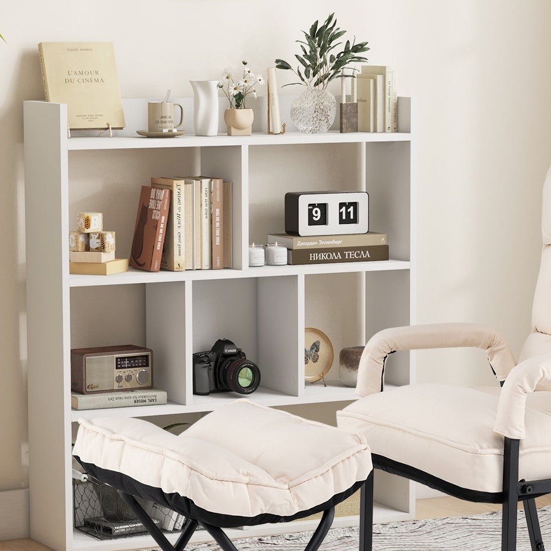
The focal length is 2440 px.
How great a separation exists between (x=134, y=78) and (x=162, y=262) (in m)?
0.59

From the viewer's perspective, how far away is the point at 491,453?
15.6 ft

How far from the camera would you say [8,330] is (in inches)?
278

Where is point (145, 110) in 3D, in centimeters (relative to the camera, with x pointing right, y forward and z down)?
(-38, 722, -49)

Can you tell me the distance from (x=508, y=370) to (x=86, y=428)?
135cm

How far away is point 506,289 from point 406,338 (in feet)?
8.76

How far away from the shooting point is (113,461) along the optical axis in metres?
4.61

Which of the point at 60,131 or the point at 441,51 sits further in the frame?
the point at 441,51

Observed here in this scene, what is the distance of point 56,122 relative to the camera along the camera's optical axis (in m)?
6.54

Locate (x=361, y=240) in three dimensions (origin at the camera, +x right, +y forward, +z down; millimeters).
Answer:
(259, 7353, -106)

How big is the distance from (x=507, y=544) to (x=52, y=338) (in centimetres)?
229

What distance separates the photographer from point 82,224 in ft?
22.4

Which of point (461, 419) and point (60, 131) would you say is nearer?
point (461, 419)

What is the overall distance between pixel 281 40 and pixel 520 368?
3.02m

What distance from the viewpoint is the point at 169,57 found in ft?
24.0

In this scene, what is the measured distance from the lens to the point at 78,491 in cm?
698

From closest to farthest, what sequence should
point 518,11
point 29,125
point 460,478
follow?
point 460,478 → point 29,125 → point 518,11

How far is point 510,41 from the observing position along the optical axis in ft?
26.7

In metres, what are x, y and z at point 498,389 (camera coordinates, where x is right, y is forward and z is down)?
(0.51, 5.59, 0.26)

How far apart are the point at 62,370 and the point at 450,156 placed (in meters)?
1.92

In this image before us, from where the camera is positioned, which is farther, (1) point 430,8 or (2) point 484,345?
(1) point 430,8

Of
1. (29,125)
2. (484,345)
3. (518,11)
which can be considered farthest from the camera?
(518,11)

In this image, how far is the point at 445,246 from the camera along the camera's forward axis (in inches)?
318
